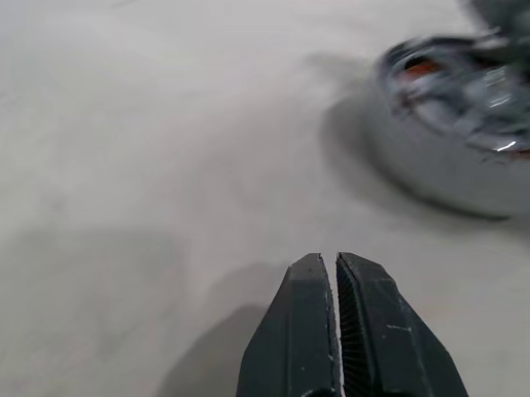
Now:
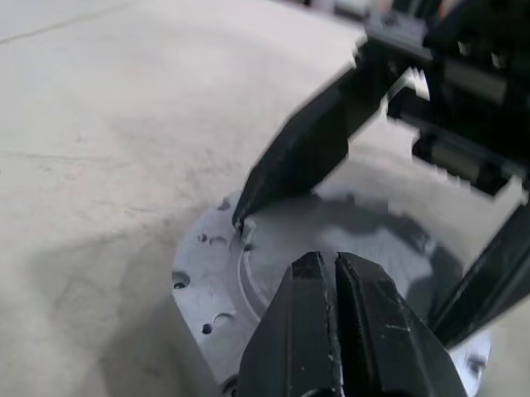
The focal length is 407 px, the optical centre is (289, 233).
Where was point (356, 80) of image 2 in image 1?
out of view
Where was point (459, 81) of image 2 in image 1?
out of view
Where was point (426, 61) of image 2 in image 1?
out of view
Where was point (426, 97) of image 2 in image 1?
out of view
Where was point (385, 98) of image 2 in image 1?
out of view
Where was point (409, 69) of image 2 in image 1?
out of view
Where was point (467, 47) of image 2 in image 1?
out of view
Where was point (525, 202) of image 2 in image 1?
out of view
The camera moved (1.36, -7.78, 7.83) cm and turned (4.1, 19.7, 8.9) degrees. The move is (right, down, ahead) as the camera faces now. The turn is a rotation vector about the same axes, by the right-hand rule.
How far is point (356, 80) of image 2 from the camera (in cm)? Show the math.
Match in image 1: out of view, so can't triangulate
Depth ≈ 13.4 cm
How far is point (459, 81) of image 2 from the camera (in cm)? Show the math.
Match in image 1: out of view, so can't triangulate
Depth ≈ 12.1 cm
